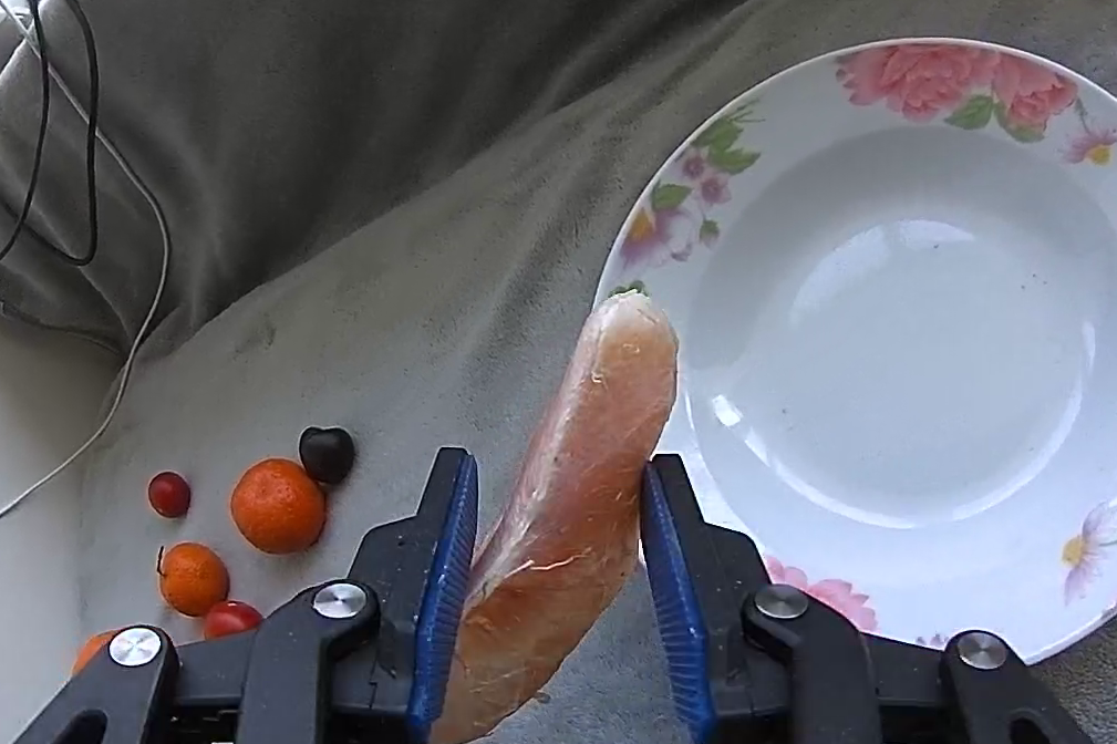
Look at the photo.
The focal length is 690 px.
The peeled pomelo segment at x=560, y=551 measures 2.5 cm across.
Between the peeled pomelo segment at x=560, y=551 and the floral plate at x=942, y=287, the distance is 13.6 cm.
